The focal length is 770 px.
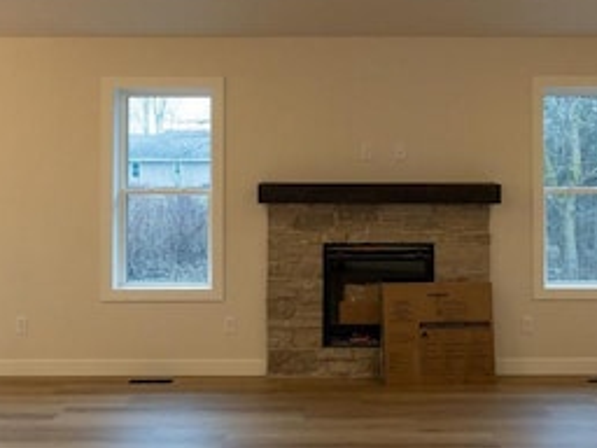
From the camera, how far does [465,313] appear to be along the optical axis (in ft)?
16.9

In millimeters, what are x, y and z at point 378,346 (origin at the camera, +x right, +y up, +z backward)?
(556, -819, -5281)

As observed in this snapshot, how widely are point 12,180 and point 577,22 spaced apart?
393 centimetres

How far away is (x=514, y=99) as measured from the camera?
5.17 metres

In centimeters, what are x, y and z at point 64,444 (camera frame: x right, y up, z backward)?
(-116, -109, -406)

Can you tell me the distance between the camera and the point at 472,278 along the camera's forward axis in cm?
524

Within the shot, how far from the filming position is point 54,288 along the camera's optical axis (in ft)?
17.7

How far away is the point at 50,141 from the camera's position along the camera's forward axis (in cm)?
534

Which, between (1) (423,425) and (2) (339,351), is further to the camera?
(2) (339,351)

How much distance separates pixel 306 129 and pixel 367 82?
525 mm

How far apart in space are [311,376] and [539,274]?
1704 millimetres

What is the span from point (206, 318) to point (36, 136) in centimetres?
169

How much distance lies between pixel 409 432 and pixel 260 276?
5.46 ft

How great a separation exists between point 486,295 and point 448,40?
1.74m

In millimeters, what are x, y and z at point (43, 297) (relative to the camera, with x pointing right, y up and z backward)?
(-1710, -481, -5408)

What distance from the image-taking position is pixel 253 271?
535 centimetres

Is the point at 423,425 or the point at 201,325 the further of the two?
the point at 201,325

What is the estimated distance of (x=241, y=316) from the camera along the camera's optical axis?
211 inches

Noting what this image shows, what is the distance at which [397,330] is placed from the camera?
202 inches

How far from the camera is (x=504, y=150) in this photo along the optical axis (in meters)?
5.20

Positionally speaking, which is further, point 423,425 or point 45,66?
point 45,66
